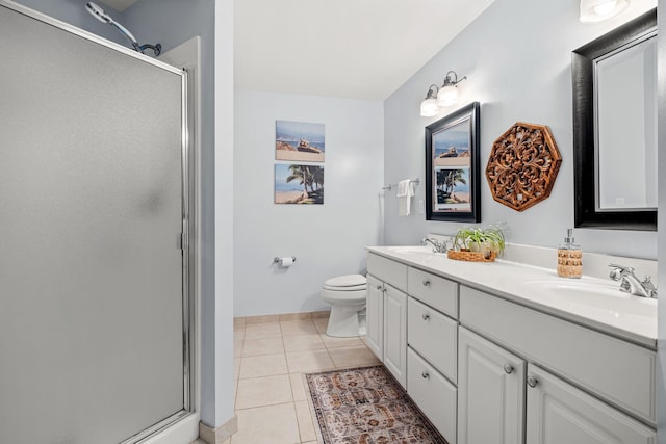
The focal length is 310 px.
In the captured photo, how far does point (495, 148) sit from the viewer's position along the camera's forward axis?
1.83 m

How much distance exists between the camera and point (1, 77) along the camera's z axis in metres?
1.00

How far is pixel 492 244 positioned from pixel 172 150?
176 centimetres

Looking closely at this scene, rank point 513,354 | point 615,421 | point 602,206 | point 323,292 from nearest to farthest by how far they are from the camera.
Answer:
1. point 615,421
2. point 513,354
3. point 602,206
4. point 323,292

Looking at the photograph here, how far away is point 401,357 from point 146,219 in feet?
4.96

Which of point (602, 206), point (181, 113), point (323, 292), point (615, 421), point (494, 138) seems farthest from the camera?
point (323, 292)

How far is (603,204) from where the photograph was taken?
128 cm

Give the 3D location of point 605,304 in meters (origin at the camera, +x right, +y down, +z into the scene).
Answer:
(0.95, 0.29, 1.08)

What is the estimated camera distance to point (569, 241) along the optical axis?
1.34 metres

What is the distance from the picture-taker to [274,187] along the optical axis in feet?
10.4

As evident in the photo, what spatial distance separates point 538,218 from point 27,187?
215 cm

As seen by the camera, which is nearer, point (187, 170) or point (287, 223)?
point (187, 170)

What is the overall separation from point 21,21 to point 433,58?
2.41 m

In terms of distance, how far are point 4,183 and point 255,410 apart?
1.53 metres

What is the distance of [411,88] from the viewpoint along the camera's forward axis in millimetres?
2822

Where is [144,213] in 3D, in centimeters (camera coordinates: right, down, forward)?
(-85, -4, 139)

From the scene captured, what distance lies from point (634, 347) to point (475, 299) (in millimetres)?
529

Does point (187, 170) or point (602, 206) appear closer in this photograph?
point (602, 206)

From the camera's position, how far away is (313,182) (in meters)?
3.26

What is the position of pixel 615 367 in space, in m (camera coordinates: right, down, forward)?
(0.65, 0.34, 0.72)

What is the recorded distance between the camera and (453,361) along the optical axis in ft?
4.31

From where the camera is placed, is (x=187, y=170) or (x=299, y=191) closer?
(x=187, y=170)

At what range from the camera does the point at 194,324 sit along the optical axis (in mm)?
1555
